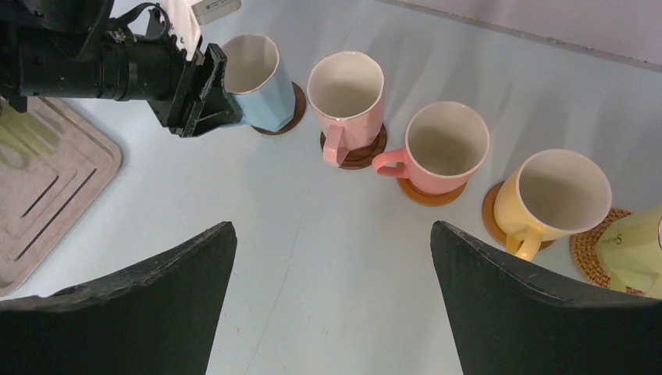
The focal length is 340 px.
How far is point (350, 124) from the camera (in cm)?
35.1
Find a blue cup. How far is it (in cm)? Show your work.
Position in the image: (272, 109)
Edges: (238, 36), (276, 130)
Span in the image = sqrt((276 - 238)^2 + (130 - 36)^2) = 101 px
Actual span: about 12.4 cm
Distance from the camera = focal length * actual span / span in the image = 340 * 12.4 / 101 = 41.7 cm
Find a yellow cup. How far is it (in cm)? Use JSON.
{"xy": [553, 203], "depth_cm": 36.1}
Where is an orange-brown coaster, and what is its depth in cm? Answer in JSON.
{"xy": [297, 113], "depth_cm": 47.9}
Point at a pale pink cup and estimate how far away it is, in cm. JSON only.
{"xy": [442, 155], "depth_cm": 42.1}
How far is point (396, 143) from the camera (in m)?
0.452
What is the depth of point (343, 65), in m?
0.372
